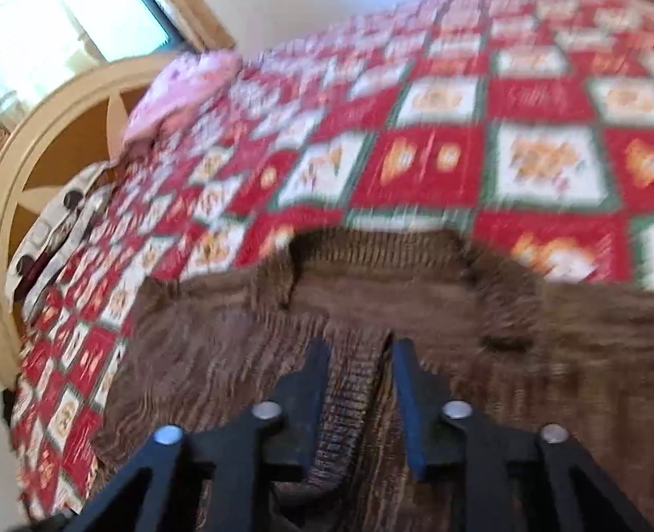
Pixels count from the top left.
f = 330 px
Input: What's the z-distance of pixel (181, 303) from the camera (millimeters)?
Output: 262
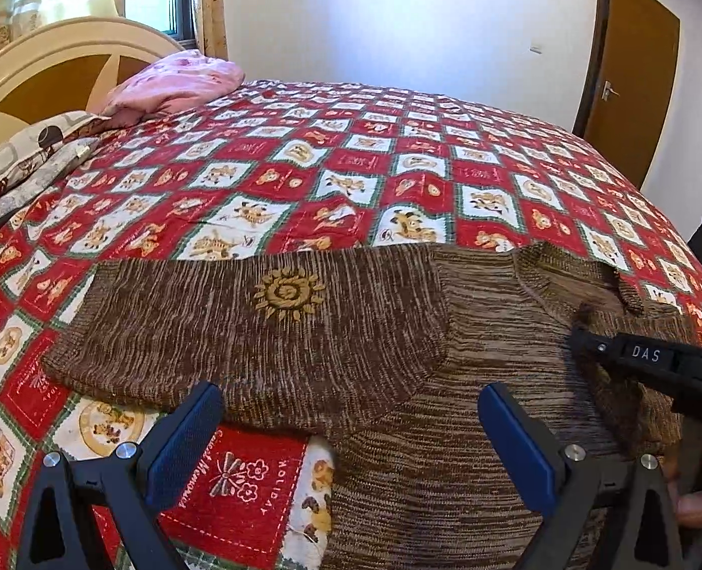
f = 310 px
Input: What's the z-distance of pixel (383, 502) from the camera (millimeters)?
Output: 128
